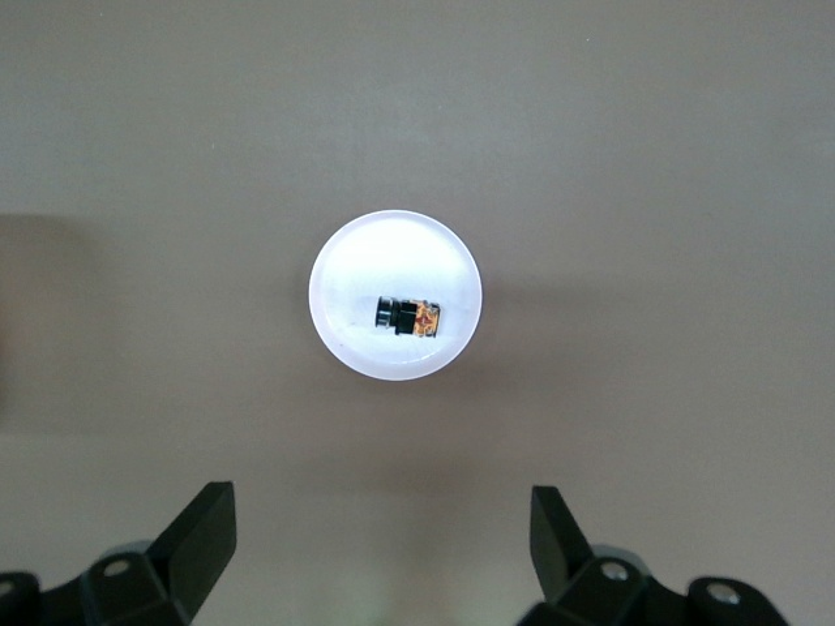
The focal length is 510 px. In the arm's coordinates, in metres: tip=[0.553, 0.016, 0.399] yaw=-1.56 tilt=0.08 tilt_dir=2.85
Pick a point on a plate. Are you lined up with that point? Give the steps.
Plate: at (395, 254)
Where the gripper would land: (415, 303)
Error right in the image ~ -0.020 m
Error up in the image ~ 0.050 m
Image right, in the arm's axes = (cos(yaw), sin(yaw)) = (cos(-1.56), sin(-1.56)) = (0.011, -1.000)
Image up, in the arm's axes = (-sin(yaw), cos(yaw)) = (1.000, 0.011)
Move = error right * image right + error up * image up = -0.020 * (0.011, -1.000) + 0.050 * (1.000, 0.011) = (0.050, 0.021) m
Target = tip + move = (0.553, 0.016) + (0.050, 0.021) = (0.603, 0.037) m
Length of the move = sqrt(0.050**2 + 0.021**2) = 0.054 m
Lined up (within 0.02 m)? 0.054 >= 0.02, so no
